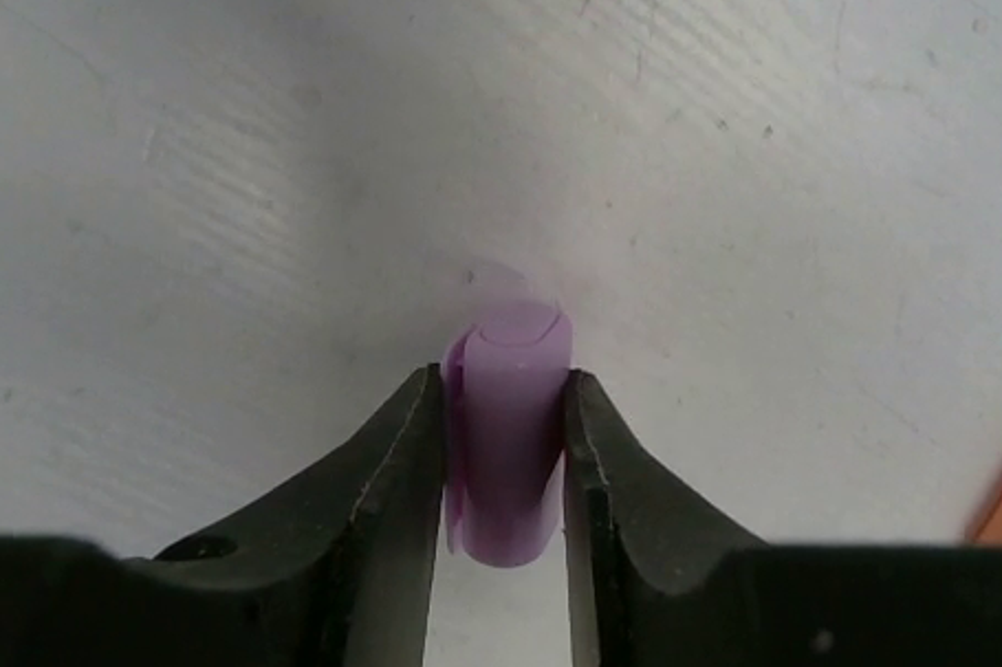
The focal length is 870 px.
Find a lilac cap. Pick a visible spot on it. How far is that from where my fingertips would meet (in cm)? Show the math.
Where the fingertips would meet: at (505, 388), depth ~ 14.9 cm
Lilac cap: at (509, 366), depth ~ 13.3 cm
Forward = object depth - fingertip depth = 13.3 - 14.9 = -1.6 cm
Right of the fingertips ~ 0.1 cm
Down from the fingertips ~ -0.5 cm
Total distance = sqrt(forward**2 + right**2 + down**2) = sqrt((-1.6)**2 + 0.1**2 + (-0.5)**2) = 1.7 cm
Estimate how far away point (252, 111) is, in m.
0.137
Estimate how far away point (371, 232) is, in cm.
14.7
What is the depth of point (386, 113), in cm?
14.0
